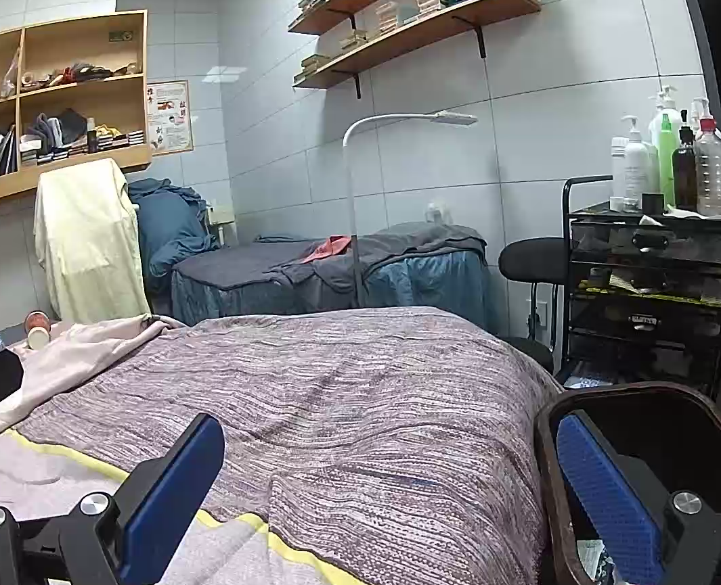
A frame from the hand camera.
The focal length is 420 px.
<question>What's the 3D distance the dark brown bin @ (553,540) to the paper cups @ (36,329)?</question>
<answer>118.7 cm.</answer>
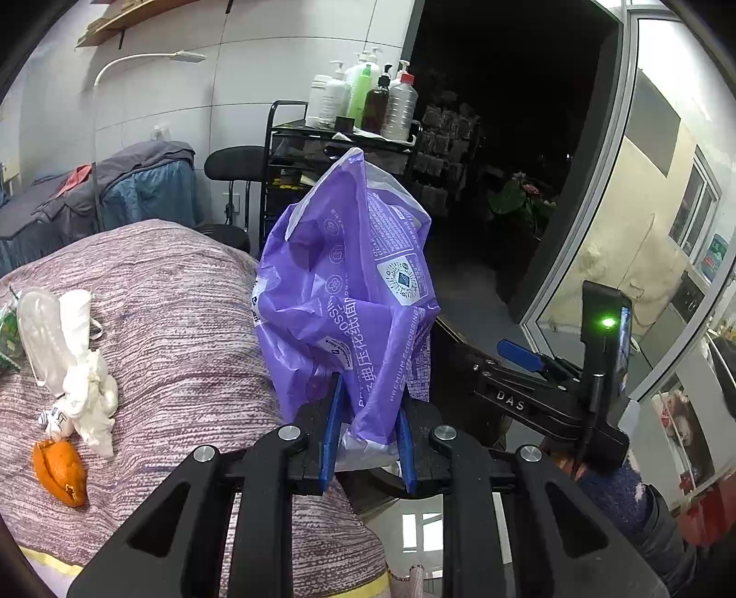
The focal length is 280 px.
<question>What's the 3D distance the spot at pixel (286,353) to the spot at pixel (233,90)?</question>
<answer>121.6 cm.</answer>
